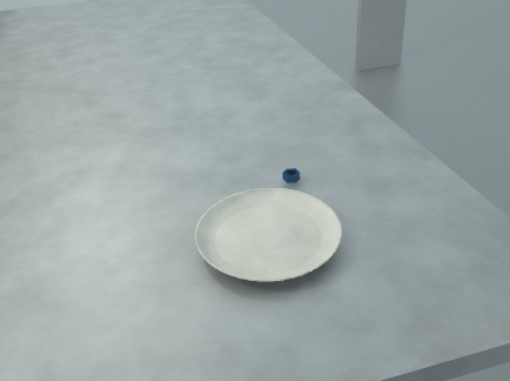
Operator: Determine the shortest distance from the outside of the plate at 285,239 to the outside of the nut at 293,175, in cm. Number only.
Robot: 3
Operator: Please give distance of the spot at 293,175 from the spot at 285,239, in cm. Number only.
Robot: 12
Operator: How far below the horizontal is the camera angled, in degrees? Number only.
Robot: 34
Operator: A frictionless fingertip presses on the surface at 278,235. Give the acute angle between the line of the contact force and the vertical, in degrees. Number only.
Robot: 0
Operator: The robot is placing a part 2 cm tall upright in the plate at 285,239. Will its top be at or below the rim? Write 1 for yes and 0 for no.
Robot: 0
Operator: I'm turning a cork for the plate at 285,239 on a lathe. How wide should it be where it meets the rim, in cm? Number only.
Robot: 16
